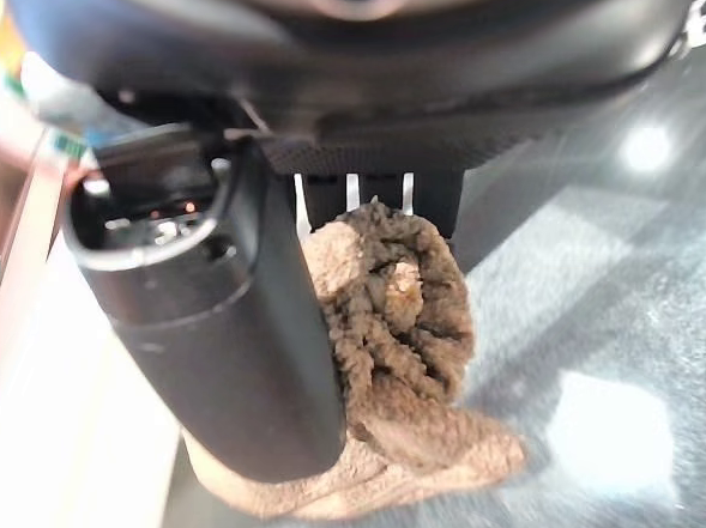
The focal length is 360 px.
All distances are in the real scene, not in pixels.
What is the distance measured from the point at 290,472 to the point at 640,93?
190mm

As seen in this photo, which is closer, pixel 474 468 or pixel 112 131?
pixel 112 131

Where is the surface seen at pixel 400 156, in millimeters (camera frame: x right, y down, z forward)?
(10, -22, 72)

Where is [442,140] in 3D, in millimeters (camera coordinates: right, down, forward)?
(15, -21, 62)

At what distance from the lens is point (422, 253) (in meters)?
0.094

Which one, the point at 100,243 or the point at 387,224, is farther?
the point at 387,224

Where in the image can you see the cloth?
(402,334)

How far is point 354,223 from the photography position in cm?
9.1

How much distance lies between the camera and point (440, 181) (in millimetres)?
112

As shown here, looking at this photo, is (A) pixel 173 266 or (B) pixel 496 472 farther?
(B) pixel 496 472

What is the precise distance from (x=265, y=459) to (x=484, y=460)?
5.7cm

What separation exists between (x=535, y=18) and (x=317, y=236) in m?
0.060

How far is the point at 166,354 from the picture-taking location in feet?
0.178

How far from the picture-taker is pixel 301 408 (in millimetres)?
67

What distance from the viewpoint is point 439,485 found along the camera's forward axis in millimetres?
95

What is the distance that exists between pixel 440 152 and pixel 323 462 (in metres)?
0.069

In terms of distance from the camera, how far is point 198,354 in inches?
2.14

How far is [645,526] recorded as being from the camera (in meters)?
0.100
